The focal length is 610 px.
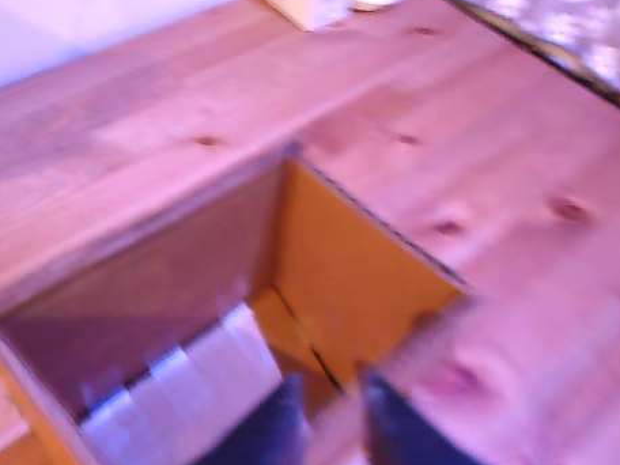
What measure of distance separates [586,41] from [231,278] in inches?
18.66

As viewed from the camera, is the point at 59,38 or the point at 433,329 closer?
the point at 433,329

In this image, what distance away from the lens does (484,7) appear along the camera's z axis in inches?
26.17

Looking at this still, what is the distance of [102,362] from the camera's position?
0.986 ft

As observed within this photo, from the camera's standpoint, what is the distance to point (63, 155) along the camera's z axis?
1.590 feet

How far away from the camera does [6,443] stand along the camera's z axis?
0.347m

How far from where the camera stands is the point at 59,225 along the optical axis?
1.457 ft

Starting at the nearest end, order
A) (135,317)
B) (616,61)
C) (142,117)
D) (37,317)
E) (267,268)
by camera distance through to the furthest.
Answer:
(37,317), (135,317), (267,268), (142,117), (616,61)

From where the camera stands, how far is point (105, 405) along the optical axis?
13.48 inches

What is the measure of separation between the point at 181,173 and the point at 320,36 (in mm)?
226

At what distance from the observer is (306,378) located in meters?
0.370

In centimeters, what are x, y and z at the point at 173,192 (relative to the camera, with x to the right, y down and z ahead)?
(-10.5, -3.1, 47.4)

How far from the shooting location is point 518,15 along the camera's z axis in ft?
2.125

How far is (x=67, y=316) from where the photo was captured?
0.247m

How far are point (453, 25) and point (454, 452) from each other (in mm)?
627

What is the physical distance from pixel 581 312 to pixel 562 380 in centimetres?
6.1

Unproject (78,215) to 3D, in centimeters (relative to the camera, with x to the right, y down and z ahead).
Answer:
(-17.0, -1.2, 45.1)

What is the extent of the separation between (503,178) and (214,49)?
290mm

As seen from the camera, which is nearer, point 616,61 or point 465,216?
point 465,216

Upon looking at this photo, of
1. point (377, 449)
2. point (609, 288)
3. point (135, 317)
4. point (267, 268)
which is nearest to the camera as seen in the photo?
point (377, 449)

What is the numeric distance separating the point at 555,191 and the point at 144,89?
1.189 feet

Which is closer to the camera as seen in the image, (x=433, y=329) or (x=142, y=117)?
(x=433, y=329)

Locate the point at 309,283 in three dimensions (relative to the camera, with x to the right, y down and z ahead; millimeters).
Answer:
(0, 28, 334)
